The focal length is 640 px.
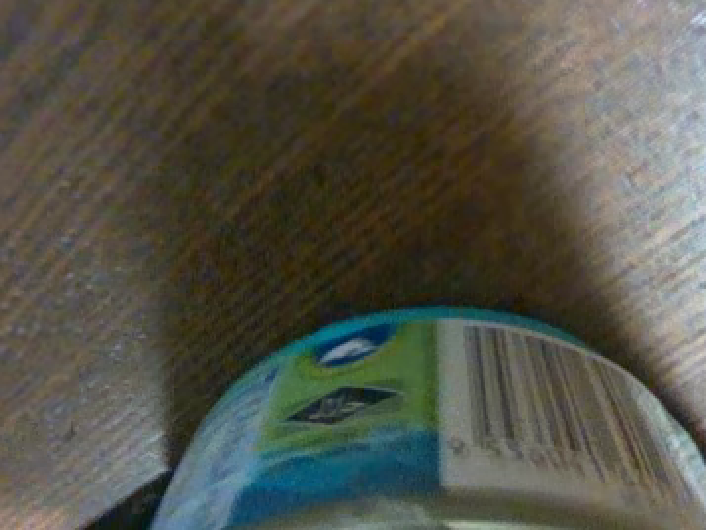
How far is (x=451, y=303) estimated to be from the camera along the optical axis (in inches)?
3.12

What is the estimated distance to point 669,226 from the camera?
2.76 inches

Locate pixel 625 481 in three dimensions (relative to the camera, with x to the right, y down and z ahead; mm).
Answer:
(26, 21, 57)

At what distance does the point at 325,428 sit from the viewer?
0.208ft

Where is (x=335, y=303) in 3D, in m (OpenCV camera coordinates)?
(-0.002, 0.005, 0.082)

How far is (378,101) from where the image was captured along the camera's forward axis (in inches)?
2.71

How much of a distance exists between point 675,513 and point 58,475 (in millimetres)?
88

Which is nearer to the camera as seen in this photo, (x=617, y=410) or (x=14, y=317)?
(x=617, y=410)

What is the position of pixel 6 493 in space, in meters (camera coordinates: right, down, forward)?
(-0.052, 0.035, 0.107)

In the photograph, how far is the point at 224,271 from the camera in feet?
0.27

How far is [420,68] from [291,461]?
41 mm

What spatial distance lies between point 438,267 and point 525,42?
0.03 metres

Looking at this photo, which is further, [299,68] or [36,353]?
[36,353]

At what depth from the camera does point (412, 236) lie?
7.6 cm

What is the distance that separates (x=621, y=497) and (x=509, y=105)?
0.134 feet

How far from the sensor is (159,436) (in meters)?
0.10

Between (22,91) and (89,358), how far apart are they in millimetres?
35

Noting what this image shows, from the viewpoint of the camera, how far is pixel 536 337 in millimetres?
72

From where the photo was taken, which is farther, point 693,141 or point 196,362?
point 196,362

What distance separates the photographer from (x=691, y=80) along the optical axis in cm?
6.2
